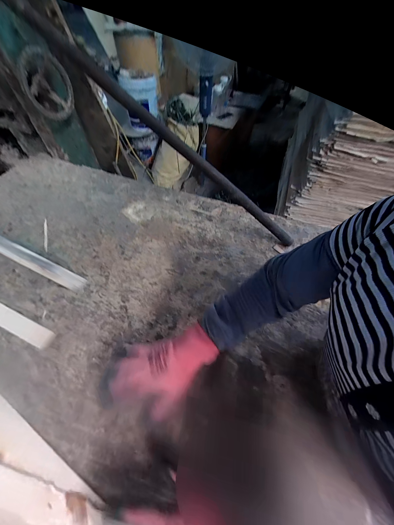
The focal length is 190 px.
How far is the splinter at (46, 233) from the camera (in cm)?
55.7
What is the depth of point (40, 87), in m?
0.566
